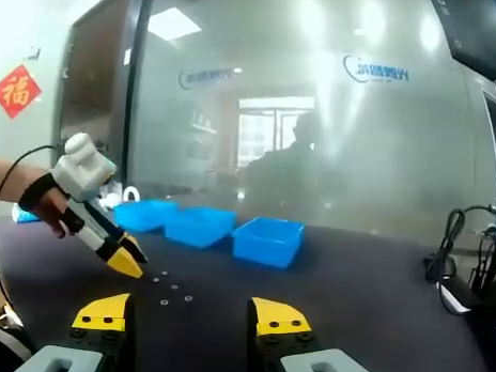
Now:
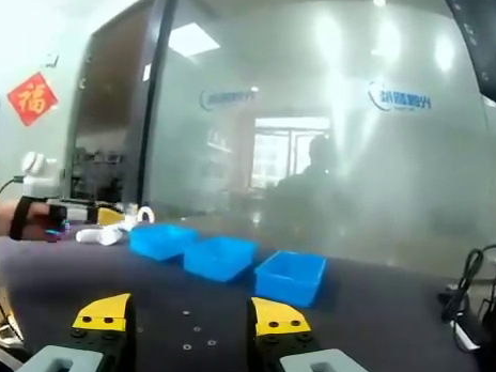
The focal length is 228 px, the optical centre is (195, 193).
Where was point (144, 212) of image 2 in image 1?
[130, 191]
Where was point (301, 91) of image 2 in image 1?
[280, 68]
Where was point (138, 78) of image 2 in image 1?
[119, 63]
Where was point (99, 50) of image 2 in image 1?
[81, 39]
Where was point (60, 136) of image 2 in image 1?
[45, 126]
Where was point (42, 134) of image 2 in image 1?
[27, 125]
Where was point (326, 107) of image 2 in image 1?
[309, 84]
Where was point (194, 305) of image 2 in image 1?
[174, 269]
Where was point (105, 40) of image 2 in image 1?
[86, 28]
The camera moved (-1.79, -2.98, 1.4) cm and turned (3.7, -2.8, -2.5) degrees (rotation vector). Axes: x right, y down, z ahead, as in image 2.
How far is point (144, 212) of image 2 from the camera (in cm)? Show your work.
In image 1: (130, 191)
Lens distortion: small
With the camera's turn undone = (130, 191) rotated by (-3.7, 2.8, 2.5) degrees = (142, 203)
Parallax in y = 203 - 212 = -9 px, too small to triangulate
Depth by eye ~ 101.2 cm
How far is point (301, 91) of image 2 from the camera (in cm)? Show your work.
In image 1: (280, 68)
Lens distortion: too large to triangulate
Depth by eye ~ 64.4 cm
